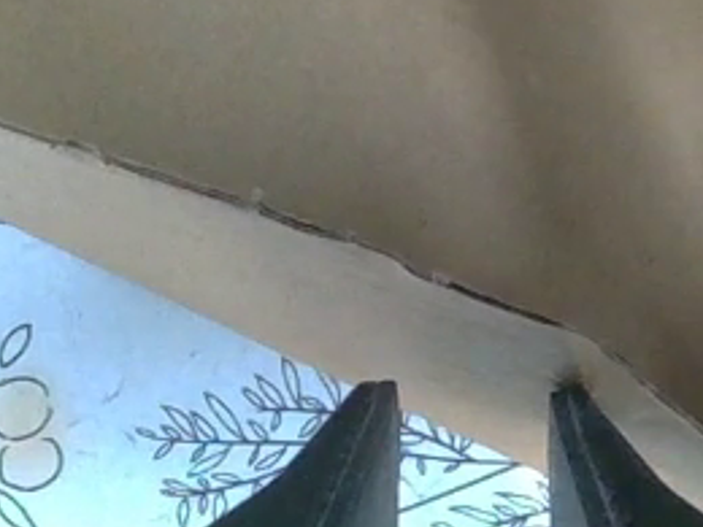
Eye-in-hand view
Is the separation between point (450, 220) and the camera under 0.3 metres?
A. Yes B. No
A
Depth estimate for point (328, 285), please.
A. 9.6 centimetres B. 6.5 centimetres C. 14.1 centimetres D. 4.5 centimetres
C
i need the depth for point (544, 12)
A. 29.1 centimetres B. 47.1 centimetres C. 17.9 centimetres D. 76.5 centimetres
C
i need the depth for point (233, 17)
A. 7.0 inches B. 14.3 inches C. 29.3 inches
A
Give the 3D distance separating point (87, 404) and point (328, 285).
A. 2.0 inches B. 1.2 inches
A
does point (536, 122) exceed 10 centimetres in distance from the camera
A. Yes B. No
A
